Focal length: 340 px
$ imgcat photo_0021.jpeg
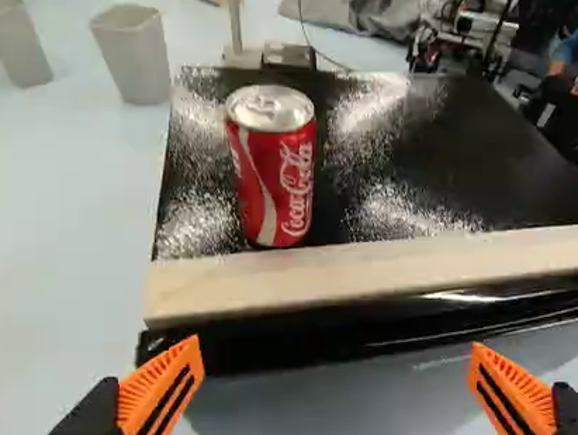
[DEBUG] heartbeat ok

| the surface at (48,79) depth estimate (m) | 2.2 |
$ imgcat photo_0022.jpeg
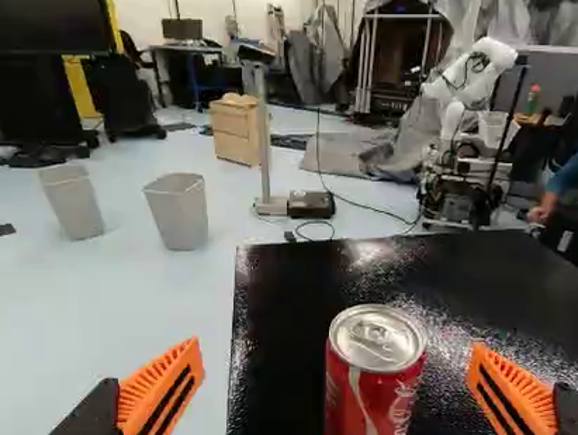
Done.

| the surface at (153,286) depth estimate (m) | 1.8 |
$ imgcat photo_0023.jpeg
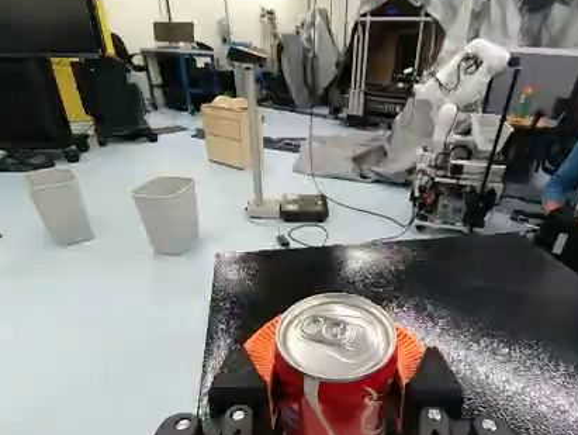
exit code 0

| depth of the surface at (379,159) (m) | 3.6 |
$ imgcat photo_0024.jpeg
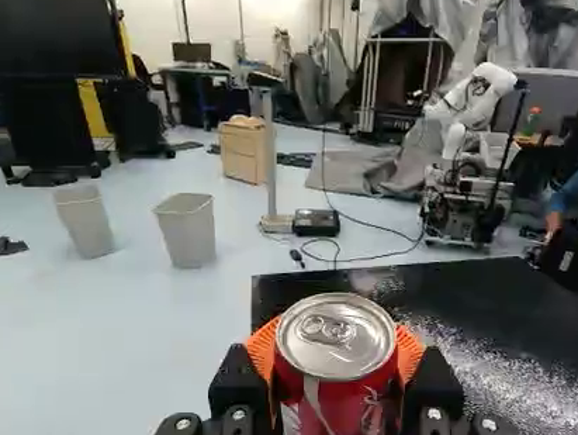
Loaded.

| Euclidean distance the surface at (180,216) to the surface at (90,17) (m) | 2.2 |
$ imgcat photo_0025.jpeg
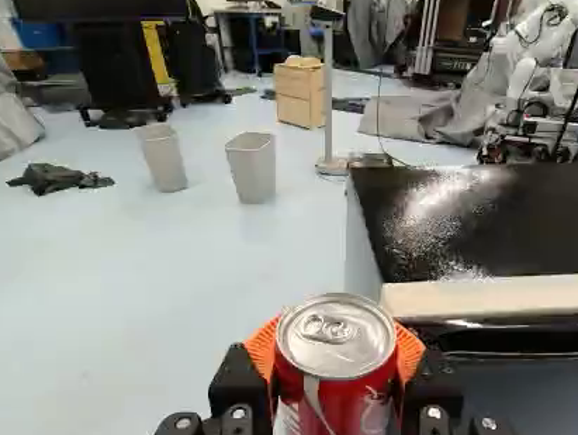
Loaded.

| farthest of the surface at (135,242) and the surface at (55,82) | surface at (55,82) |
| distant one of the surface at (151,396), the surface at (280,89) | surface at (280,89) |
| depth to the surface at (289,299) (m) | 1.5 |
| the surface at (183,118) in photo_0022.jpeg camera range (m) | 6.0 |
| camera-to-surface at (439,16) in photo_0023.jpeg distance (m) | 4.5 |
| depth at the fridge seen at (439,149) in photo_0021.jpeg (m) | 0.4 |
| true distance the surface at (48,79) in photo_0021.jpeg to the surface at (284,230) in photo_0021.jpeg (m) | 2.4 |
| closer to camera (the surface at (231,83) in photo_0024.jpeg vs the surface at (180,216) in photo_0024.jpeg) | surface at (180,216) in photo_0024.jpeg |
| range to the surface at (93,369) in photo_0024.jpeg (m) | 1.4 |
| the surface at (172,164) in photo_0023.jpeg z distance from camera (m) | 3.9 |
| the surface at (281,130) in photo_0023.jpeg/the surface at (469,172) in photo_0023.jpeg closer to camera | surface at (469,172) in photo_0023.jpeg |
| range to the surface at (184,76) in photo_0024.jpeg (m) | 6.9 |
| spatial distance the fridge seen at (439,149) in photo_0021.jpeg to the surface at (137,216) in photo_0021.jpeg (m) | 1.3 |
